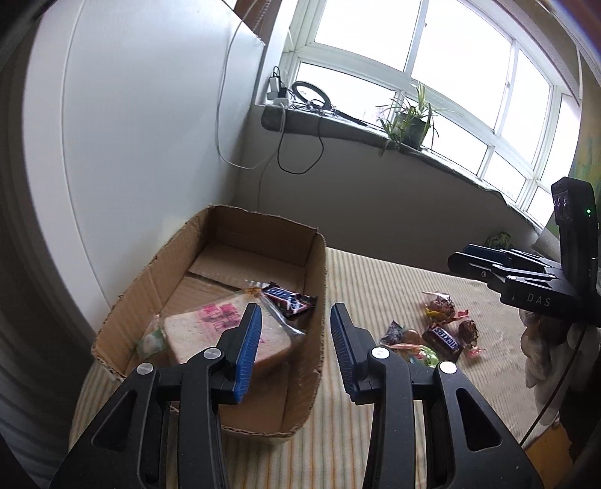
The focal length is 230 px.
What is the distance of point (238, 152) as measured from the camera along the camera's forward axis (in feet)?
2.059

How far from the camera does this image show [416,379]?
0.208ft

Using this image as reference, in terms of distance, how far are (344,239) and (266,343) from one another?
2.231 ft

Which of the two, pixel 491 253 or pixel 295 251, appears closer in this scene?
pixel 491 253

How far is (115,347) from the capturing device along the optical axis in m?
0.139

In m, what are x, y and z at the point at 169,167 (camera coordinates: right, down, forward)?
(-0.179, -0.117, 0.279)

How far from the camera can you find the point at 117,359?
0.458 ft

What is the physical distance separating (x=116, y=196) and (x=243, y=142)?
0.546 metres

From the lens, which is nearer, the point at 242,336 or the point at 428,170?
the point at 242,336

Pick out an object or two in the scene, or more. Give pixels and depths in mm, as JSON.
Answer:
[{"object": "grey windowsill", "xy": [338, 127], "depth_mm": 623}, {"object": "wrapped bread slice", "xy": [203, 338], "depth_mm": 175}, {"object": "potted plant", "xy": [409, 124], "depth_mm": 585}, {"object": "open cardboard box", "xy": [263, 233], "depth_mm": 327}]

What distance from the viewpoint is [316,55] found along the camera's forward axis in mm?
999

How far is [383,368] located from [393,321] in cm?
25.0

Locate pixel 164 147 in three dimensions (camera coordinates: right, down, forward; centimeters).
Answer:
(-17.2, -13.4, 24.6)

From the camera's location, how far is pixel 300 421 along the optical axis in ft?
0.401

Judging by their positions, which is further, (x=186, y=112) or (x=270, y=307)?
(x=186, y=112)

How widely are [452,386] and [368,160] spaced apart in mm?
719

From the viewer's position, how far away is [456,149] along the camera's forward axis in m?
1.266

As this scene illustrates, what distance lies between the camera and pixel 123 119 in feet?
0.481
